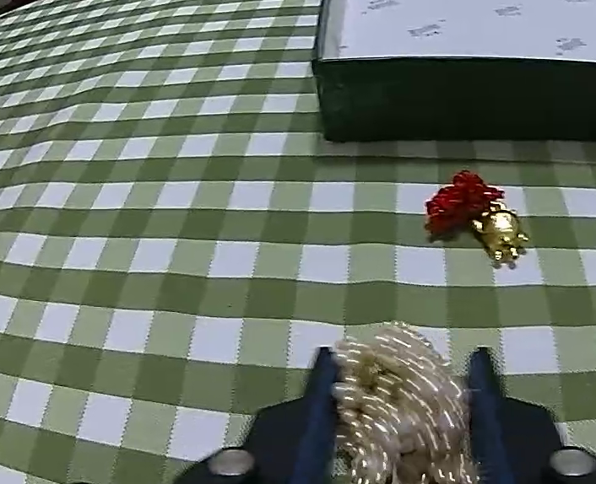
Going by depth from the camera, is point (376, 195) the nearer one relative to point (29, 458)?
no
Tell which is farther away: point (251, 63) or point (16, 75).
point (16, 75)
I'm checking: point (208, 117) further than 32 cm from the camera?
no
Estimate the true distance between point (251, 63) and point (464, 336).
approx. 17.5 cm
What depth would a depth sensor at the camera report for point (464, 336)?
approx. 13.1 cm
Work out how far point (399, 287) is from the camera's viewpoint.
approx. 14.6 cm
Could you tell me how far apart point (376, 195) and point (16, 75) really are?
approx. 26.6 cm
